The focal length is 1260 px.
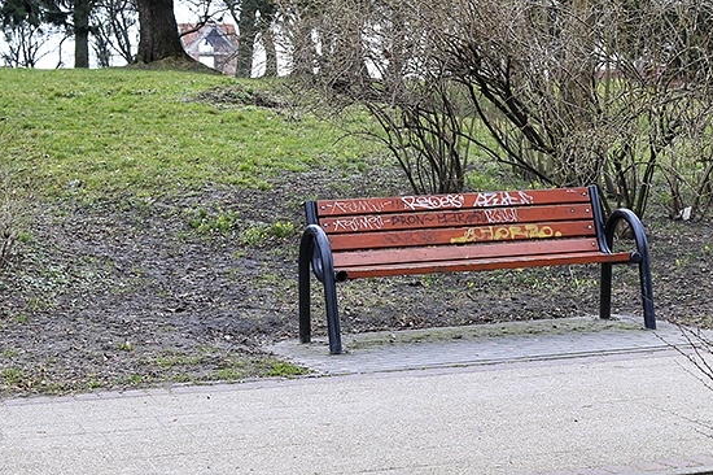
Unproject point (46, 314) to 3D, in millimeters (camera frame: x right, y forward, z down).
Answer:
(-2228, 9183, 554)

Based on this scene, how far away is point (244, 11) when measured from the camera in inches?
1125

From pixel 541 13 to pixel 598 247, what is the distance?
107 inches

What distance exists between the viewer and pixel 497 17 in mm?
10474

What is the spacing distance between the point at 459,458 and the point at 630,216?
4164mm

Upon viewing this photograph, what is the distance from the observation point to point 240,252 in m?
11.7

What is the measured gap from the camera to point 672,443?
530cm

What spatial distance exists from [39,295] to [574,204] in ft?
13.6

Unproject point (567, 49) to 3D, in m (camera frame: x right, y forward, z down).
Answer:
(1.85, 10.91, -1.64)

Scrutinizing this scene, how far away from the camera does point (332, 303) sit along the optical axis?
8083mm

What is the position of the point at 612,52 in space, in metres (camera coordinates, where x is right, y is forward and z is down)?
(2.29, 11.13, -1.66)

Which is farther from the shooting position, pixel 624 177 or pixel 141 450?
pixel 624 177

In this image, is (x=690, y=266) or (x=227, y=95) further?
(x=227, y=95)

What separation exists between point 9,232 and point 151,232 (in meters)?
2.19

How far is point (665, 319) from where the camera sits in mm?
9173

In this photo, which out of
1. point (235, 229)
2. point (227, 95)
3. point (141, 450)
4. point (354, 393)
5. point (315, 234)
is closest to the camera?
point (141, 450)

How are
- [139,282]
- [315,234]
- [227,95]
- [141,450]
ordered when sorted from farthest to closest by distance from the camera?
[227,95]
[139,282]
[315,234]
[141,450]

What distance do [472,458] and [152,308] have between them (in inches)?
198

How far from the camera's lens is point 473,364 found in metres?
7.64

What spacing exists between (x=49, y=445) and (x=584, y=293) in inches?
226

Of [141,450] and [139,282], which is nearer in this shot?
[141,450]

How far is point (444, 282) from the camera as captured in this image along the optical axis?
427 inches

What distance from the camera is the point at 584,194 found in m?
9.50
